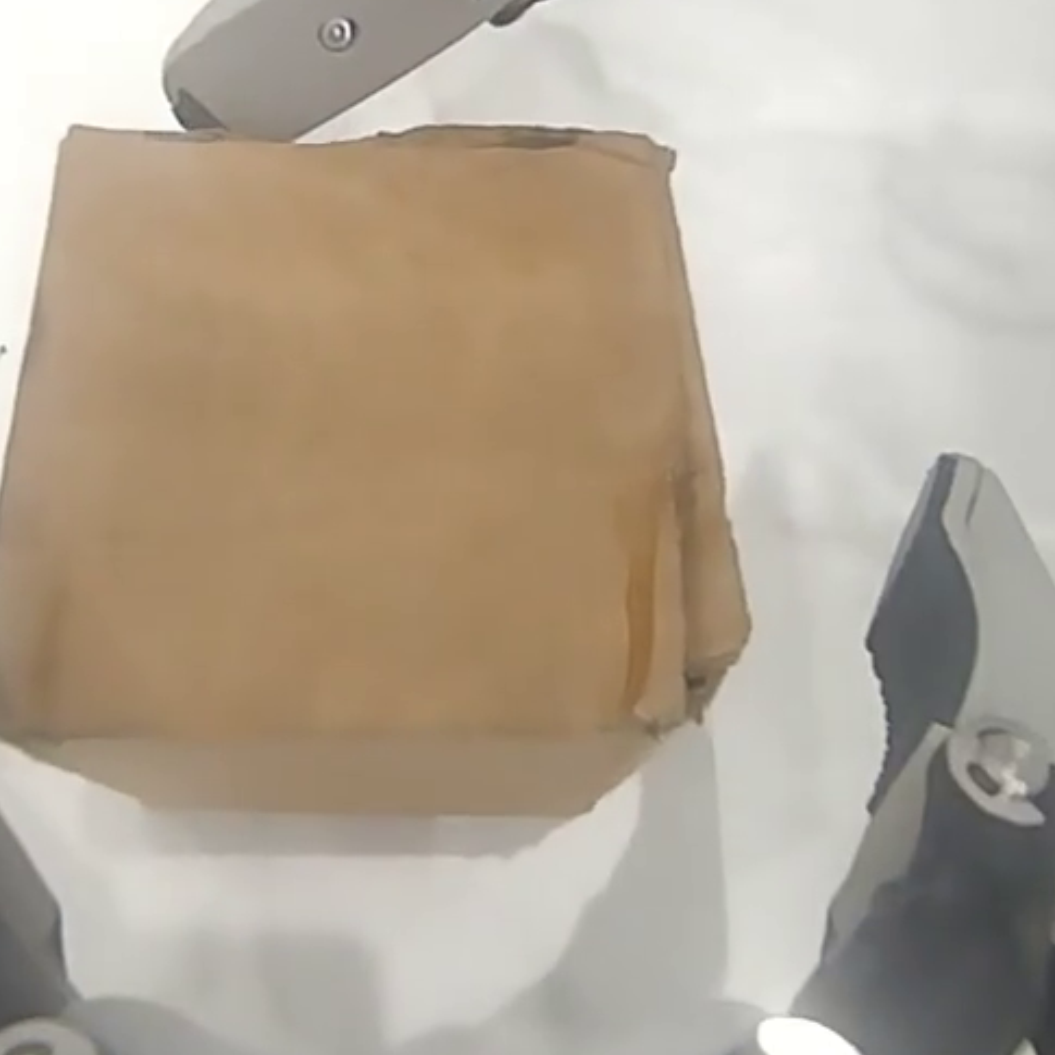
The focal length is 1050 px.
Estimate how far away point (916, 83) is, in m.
0.27
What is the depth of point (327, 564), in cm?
11.6
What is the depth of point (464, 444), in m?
0.12
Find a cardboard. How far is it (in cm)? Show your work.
Position in the image: (357, 505)
Edges: (5, 472), (721, 472)
Span in the image = 721 - 5 = 716 px
Real span ≈ 8.3 cm
Distance from the camera = focal length * real span / span in the image = 1050 * 8.3 / 716 = 12.2 cm
